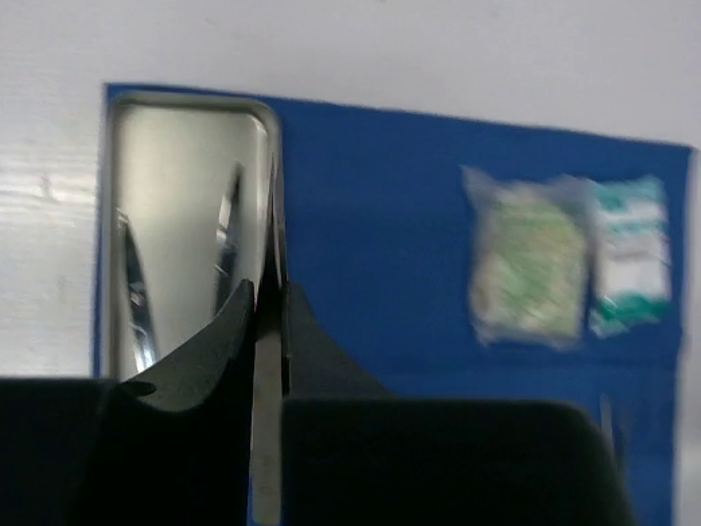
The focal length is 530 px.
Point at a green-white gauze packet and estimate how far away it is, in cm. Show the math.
Location: (627, 210)
Endpoints: (630, 180), (630, 326)
Apparent size = 326 - 180 = 146 px
Physical size ≈ 10.4 cm
Depth = focal length · physical size / apparent size = 530 · 10.4 / 146 = 37.8 cm
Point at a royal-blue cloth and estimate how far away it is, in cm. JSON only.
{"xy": [380, 219], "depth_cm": 32.9}
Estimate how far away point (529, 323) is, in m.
0.338
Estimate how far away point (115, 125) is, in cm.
28.8
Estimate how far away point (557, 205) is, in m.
0.339
